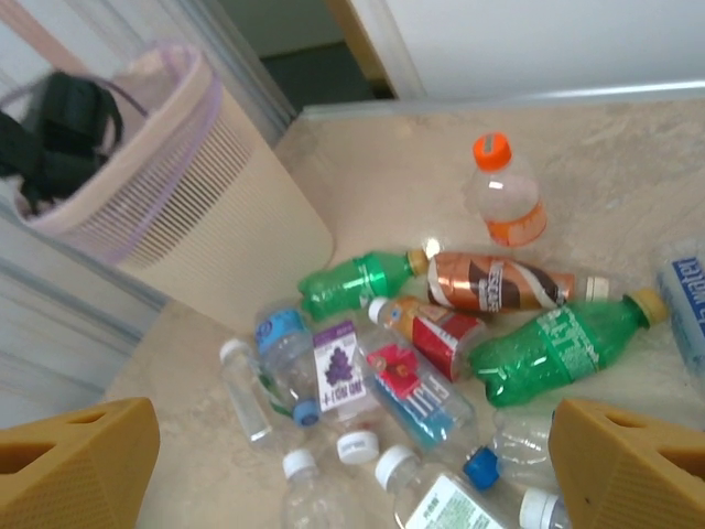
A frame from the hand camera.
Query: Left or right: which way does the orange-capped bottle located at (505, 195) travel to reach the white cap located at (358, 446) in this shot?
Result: Left.
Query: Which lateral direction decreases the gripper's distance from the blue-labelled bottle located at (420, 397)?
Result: Right.
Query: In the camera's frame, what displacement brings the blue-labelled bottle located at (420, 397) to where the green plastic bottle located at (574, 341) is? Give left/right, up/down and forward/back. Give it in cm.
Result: Right 11.8 cm, up 5.4 cm, back 3.1 cm.
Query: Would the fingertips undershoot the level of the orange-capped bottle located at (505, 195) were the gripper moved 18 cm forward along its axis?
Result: Yep.
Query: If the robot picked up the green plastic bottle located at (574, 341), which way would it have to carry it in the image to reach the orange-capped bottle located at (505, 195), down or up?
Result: Up.
